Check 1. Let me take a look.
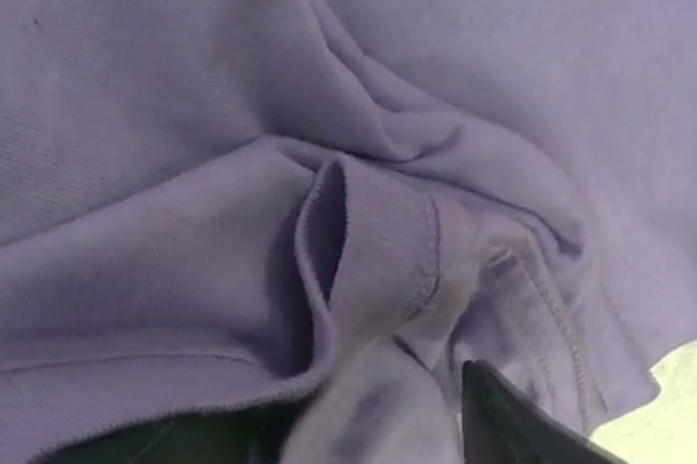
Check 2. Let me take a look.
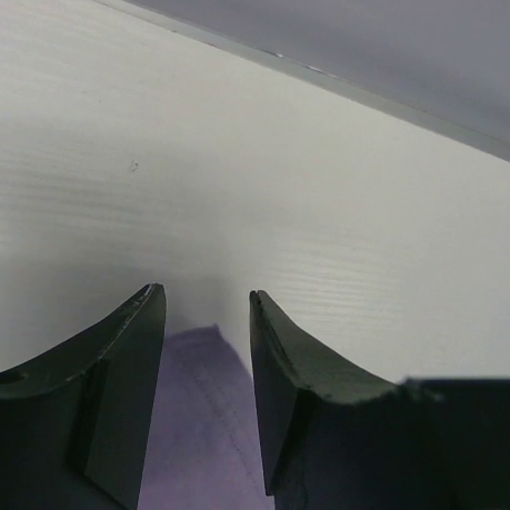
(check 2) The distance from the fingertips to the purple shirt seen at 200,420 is 2 in.
